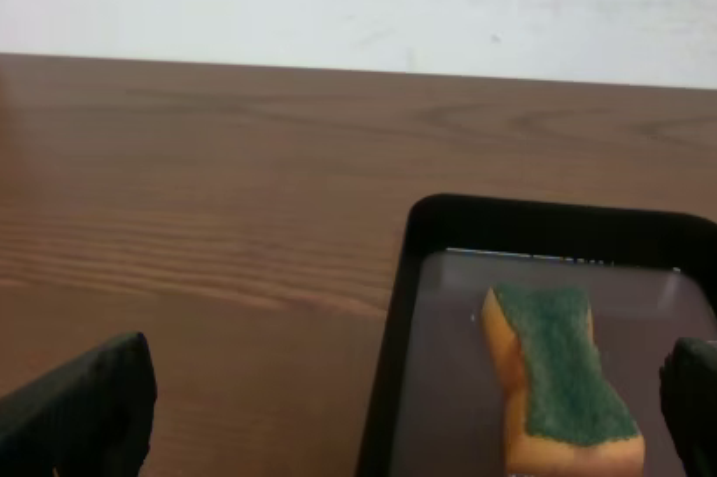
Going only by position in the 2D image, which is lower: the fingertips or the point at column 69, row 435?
the point at column 69, row 435
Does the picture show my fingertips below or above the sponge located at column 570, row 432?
above
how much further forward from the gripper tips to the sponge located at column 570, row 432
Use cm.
approximately 8.8 centimeters
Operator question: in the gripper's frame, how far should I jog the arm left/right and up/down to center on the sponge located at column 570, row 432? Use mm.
right 66 millimeters, down 128 millimeters
